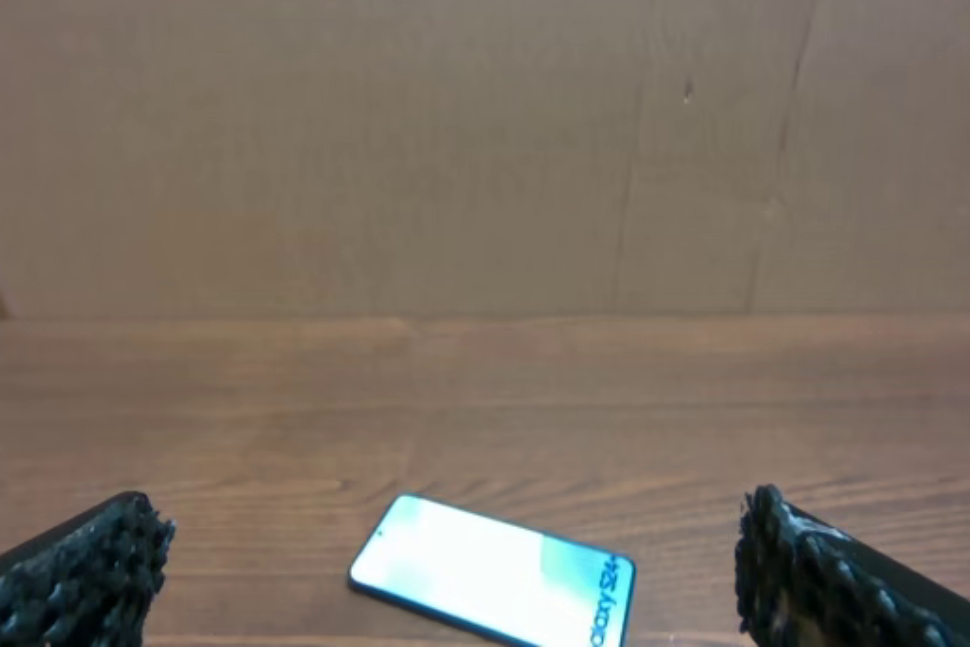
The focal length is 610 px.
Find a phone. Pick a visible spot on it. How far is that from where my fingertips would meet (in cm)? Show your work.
Where the fingertips would meet: pixel (452, 525), depth ≈ 9.5 cm
Phone: pixel (534, 589), depth ≈ 34.7 cm
Forward = object depth − fingertip depth = 34.7 − 9.5 = 25.2 cm
Right of the fingertips ≈ 4.4 cm
Down from the fingertips ≈ 12.6 cm
Total distance = √(forward² + right² + down²) = √(25.2² + 4.4² + 12.6²) = 28.5 cm
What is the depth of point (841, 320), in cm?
63.3
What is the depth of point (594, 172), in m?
0.60
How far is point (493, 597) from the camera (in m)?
0.34
